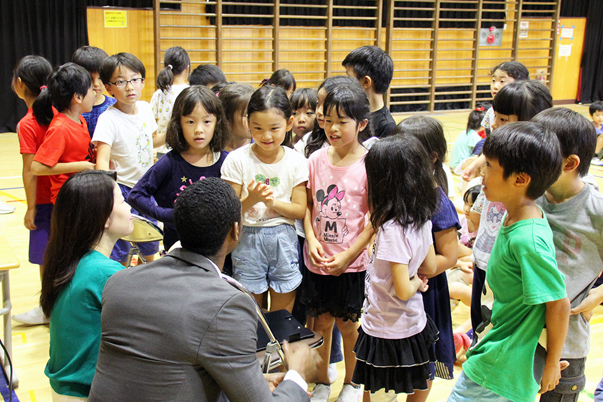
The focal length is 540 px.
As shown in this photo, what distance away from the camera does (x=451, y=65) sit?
10.7 meters

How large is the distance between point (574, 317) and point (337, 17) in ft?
27.3

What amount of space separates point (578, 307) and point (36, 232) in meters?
2.37

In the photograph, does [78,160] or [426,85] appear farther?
[426,85]

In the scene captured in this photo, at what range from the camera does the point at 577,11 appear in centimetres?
1155

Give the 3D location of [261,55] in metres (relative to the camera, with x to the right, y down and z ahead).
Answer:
(-0.68, -2.47, 9.08)

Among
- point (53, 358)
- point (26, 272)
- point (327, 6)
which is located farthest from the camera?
point (327, 6)

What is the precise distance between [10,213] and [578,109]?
34.9ft

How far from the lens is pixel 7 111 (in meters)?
7.73

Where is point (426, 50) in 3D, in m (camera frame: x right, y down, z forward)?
(2.40, -2.89, 10.30)

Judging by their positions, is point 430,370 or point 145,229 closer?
point 430,370

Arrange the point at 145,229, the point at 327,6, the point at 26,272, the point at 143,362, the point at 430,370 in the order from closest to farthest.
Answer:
the point at 143,362, the point at 430,370, the point at 145,229, the point at 26,272, the point at 327,6

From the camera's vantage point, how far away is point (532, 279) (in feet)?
4.23

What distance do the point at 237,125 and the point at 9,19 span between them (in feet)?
21.3

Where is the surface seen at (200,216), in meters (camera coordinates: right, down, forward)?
(-0.23, 0.03, 1.21)

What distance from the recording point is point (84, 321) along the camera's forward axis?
1.39 metres

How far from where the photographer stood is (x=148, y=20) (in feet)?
26.6

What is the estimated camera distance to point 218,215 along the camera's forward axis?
122 cm

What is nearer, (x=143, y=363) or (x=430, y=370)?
(x=143, y=363)

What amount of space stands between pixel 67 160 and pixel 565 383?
226 centimetres

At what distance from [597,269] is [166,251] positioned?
152 cm

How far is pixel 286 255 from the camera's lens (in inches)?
79.7

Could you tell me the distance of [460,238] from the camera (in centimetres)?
303
